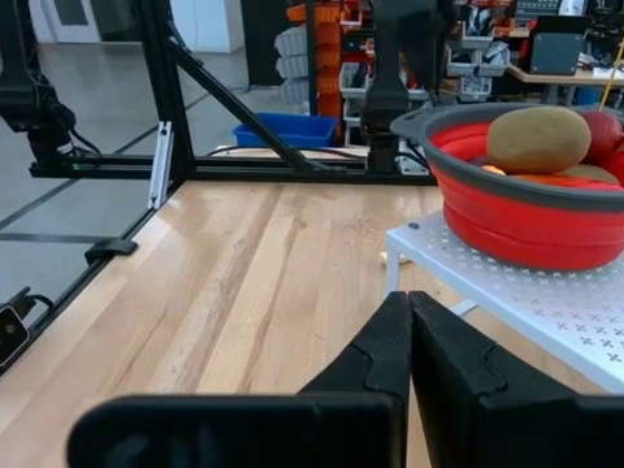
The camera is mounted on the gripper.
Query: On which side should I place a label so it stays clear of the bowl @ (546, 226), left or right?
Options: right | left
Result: left
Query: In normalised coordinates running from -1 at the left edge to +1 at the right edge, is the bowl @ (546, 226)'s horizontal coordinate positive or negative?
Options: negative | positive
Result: positive
